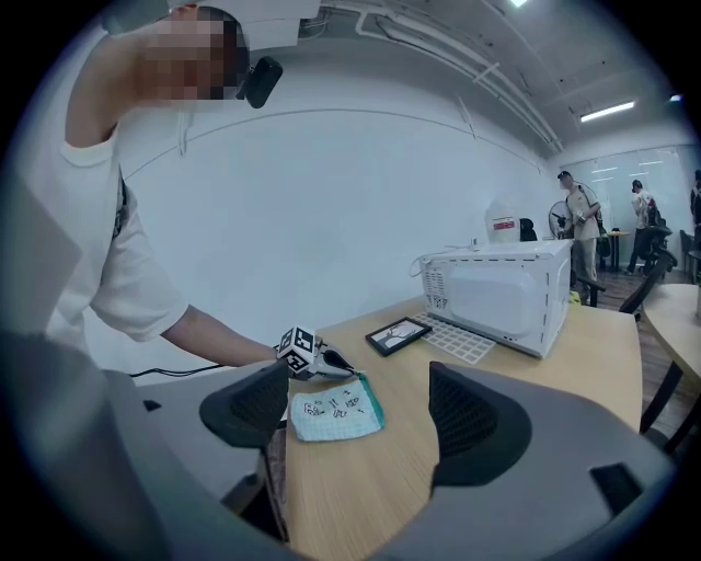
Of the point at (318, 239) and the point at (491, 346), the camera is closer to the point at (491, 346).
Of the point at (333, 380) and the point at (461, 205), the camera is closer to the point at (333, 380).
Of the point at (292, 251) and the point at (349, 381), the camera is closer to the point at (349, 381).
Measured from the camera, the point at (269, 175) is 80.7 cm away.
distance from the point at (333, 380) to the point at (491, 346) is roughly 46.8 cm
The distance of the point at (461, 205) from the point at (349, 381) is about 152.9 cm.
